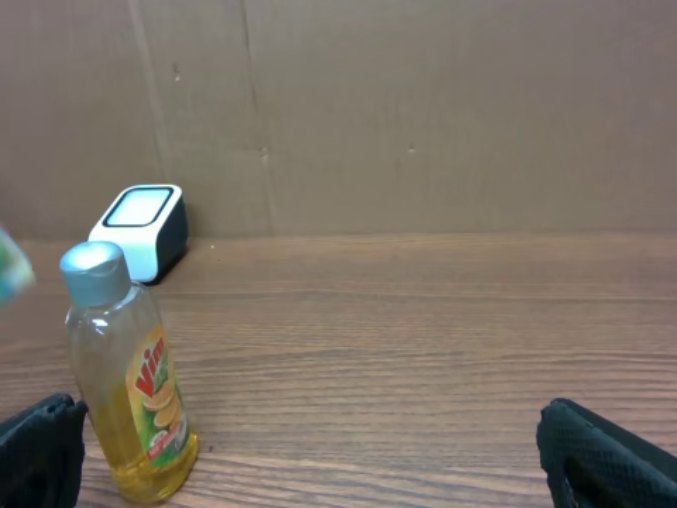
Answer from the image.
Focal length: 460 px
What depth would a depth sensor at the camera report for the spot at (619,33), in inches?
19.9

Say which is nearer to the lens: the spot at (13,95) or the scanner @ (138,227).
scanner @ (138,227)

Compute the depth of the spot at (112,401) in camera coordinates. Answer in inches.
9.8

